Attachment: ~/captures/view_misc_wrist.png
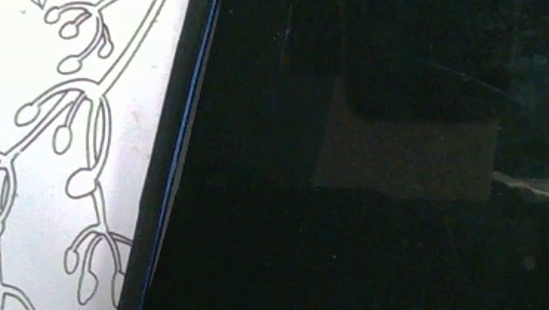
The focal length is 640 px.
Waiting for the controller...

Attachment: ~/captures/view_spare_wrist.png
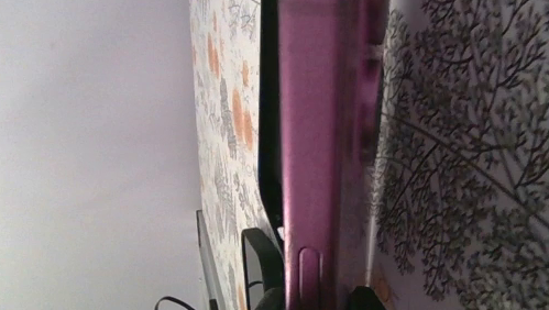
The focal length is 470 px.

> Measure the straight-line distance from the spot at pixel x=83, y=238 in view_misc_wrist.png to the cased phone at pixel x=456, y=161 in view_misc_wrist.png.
6.0 cm
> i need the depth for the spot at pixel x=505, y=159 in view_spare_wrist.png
8.4 cm
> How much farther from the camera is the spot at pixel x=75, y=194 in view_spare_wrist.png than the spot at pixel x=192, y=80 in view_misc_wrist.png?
71.2 cm
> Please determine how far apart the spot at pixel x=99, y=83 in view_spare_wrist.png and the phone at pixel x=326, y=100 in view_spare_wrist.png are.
74.3 cm
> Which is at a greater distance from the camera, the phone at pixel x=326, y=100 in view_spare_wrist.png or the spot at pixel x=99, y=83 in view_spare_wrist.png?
The spot at pixel x=99, y=83 in view_spare_wrist.png
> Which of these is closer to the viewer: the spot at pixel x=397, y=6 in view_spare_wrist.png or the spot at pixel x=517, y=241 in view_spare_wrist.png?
The spot at pixel x=517, y=241 in view_spare_wrist.png
